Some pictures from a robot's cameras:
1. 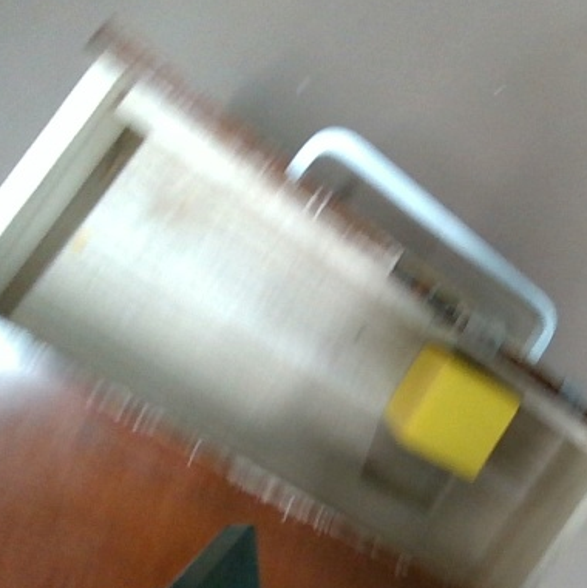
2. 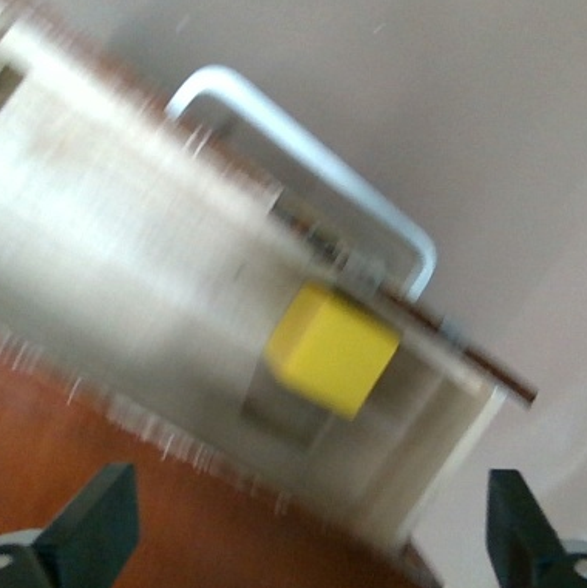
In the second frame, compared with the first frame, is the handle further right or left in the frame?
Left
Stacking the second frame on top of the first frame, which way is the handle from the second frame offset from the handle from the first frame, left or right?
Left
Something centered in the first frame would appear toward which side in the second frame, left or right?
Left
